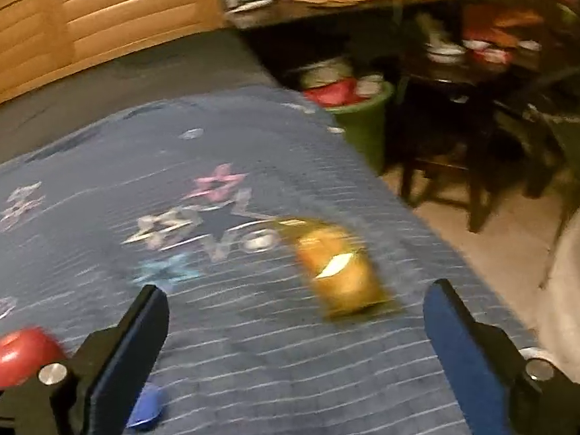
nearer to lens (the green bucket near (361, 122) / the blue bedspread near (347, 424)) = blue bedspread
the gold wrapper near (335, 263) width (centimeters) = 4.7
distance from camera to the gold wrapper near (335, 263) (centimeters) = 28.5
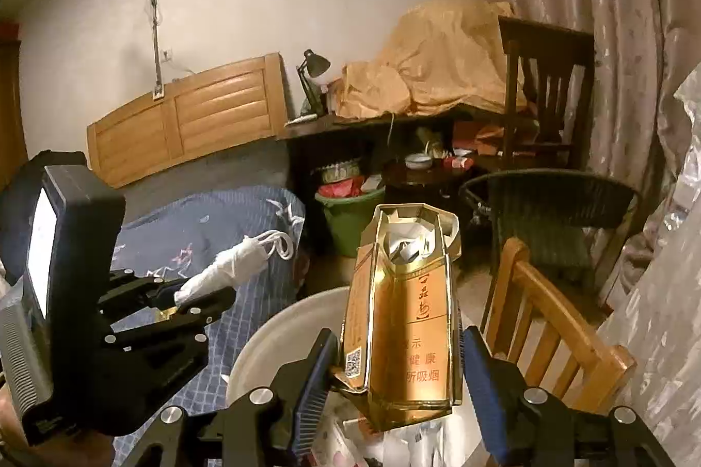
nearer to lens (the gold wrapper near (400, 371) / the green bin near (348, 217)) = gold wrapper
